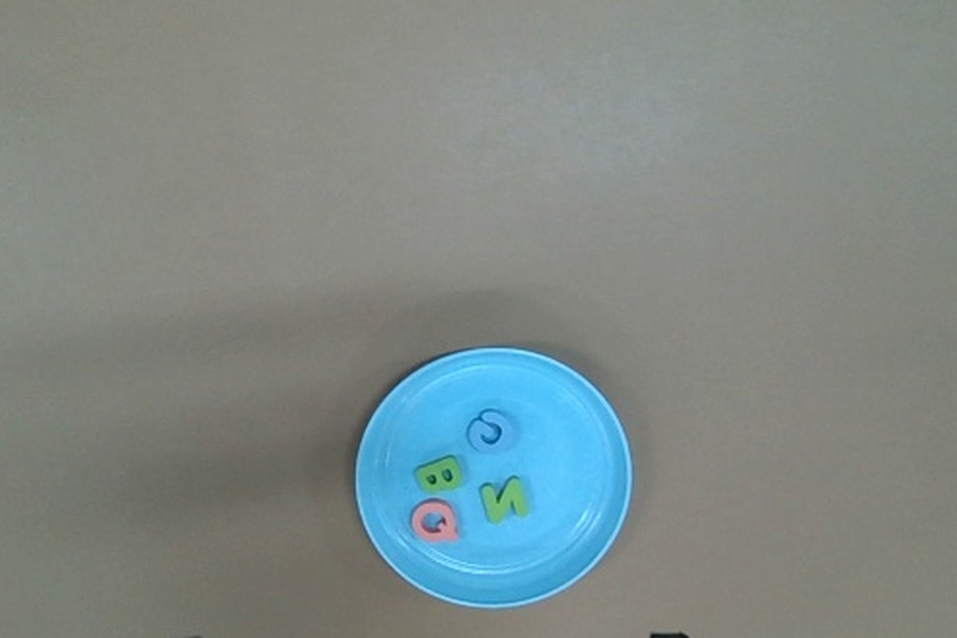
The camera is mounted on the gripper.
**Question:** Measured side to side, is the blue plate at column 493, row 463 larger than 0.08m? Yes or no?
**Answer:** Yes

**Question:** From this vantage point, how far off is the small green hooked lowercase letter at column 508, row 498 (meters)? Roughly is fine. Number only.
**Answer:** 0.56

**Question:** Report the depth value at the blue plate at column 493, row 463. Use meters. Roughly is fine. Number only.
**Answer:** 0.56

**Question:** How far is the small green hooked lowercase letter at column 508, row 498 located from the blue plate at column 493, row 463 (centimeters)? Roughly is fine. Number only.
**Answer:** 3

